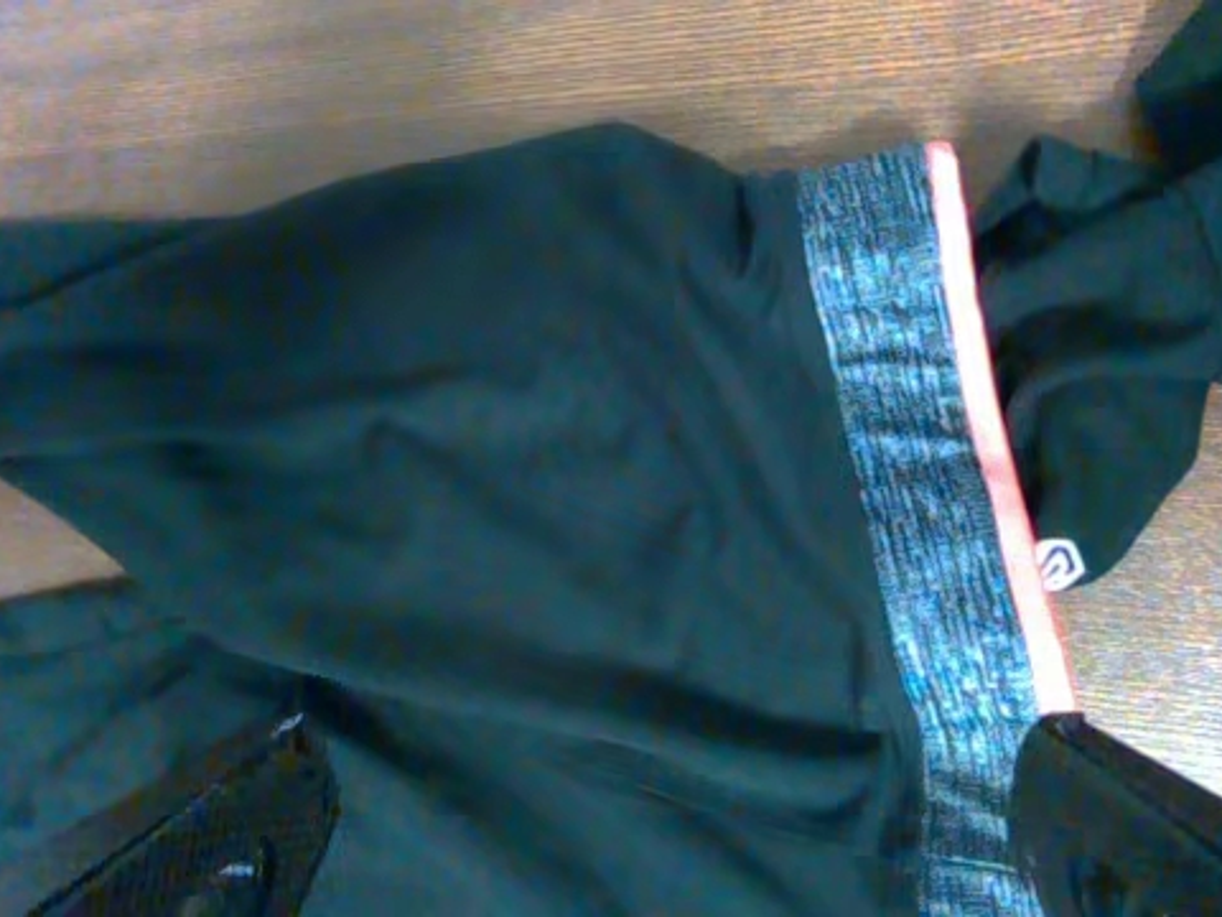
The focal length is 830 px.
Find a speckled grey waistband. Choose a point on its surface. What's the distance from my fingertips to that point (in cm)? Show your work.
Where the fingertips would meet: pixel (665, 759), depth ~ 9.5 cm
Speckled grey waistband: pixel (864, 199), depth ~ 23.1 cm
Ahead = object depth - fingertip depth = 23.1 - 9.5 = 13.6 cm
Right of the fingertips ~ 5.5 cm
Down from the fingertips ~ -10.7 cm
Straight-line distance = sqrt(ahead**2 + right**2 + down**2) = sqrt(13.6**2 + 5.5**2 + (-10.7)**2) = 18.2 cm
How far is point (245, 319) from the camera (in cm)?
31.4
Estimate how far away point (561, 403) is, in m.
0.279
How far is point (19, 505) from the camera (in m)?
0.366
